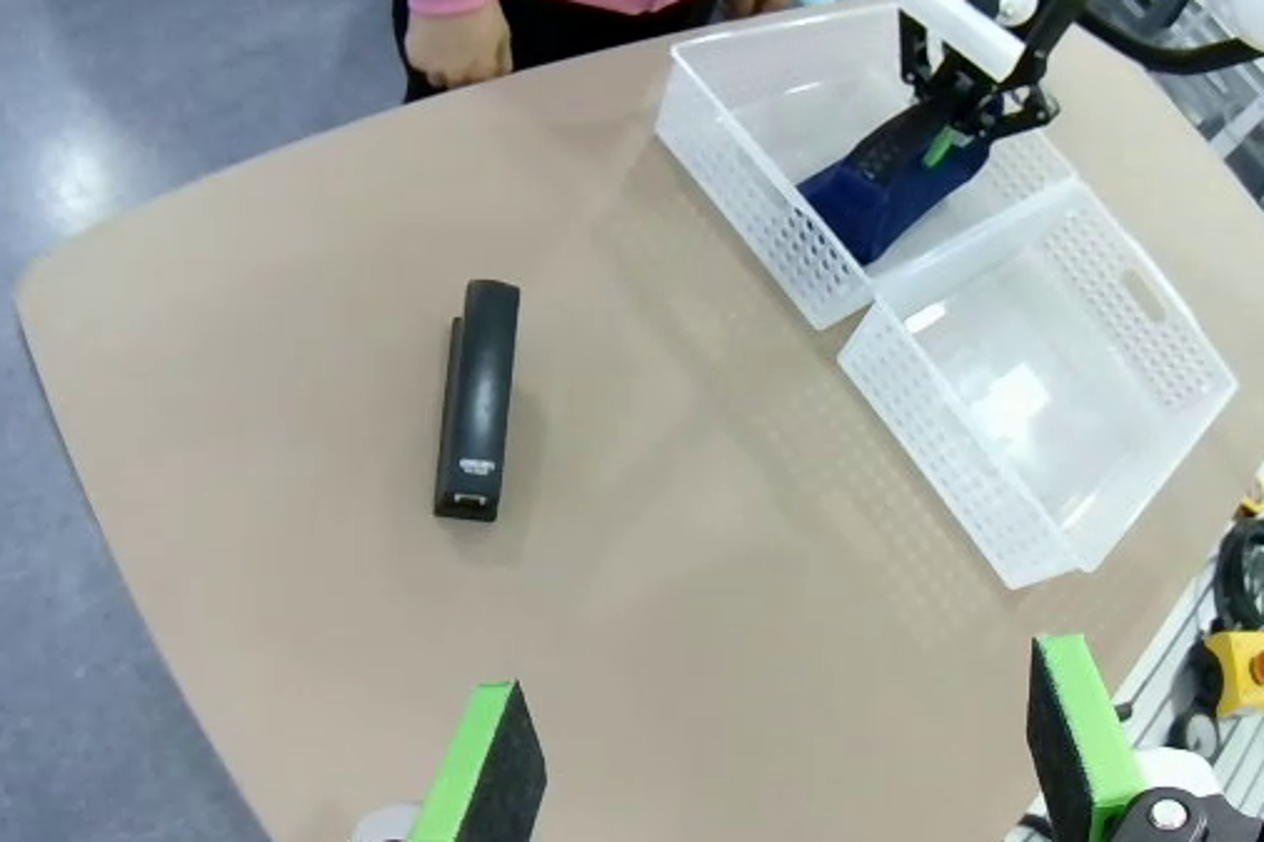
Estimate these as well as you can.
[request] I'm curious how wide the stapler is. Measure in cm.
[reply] around 3.1 cm
